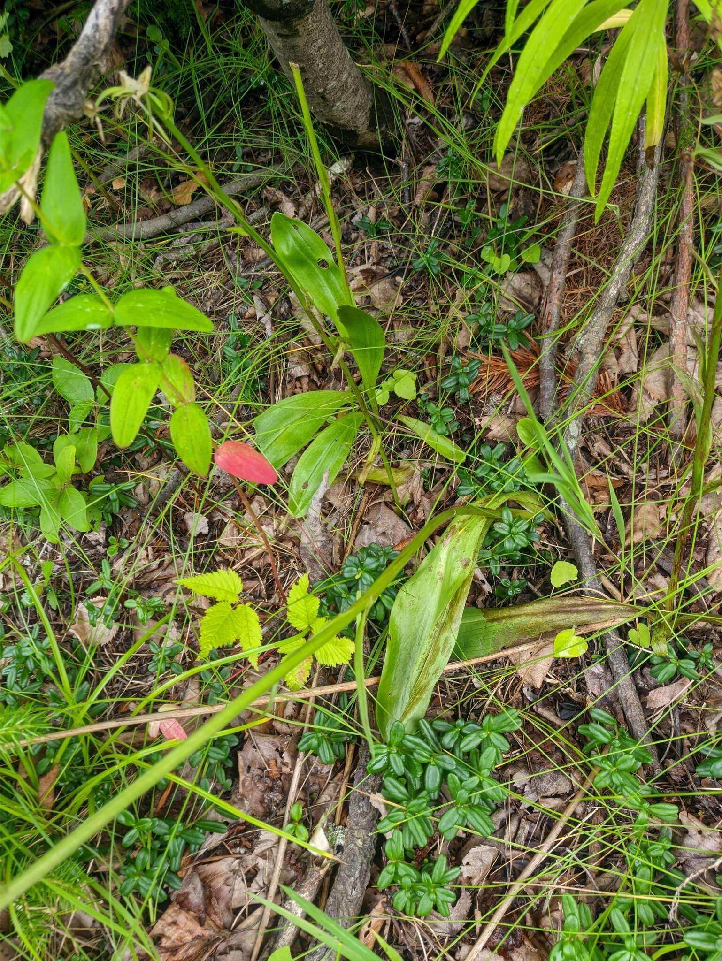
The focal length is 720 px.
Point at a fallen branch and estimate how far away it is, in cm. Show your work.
Location: (576, 419)
Opposite edges: (643, 141), (653, 765)
Size in pixels = √((653 - 643)² + (765 - 141)²) = 624 px
True size ≈ 42.8 cm
Depth = focal length × true size / size in pixels = 720 × 42.8 / 624 = 49.4 cm
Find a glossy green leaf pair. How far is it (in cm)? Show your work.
Location: (90, 307)
Opposite edges: (17, 291), (211, 322)
Size in pixels = √((211 - 17)² + (322 - 291)²) = 196 px
True size ≈ 9.2 cm
Depth = focal length × true size / size in pixels = 720 × 9.2 / 196 = 33.8 cm
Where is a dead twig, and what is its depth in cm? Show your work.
Location: (558, 291)
Opposite edges: (541, 416), (582, 149)
Size in pixels = √((582 - 541)² + (416 - 149)²) = 270 px
True size ≈ 19.8 cm
Depth = focal length × true size / size in pixels = 720 × 19.8 / 270 = 52.8 cm
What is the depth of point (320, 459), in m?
0.491
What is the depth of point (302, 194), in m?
0.618
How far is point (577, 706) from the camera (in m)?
0.466
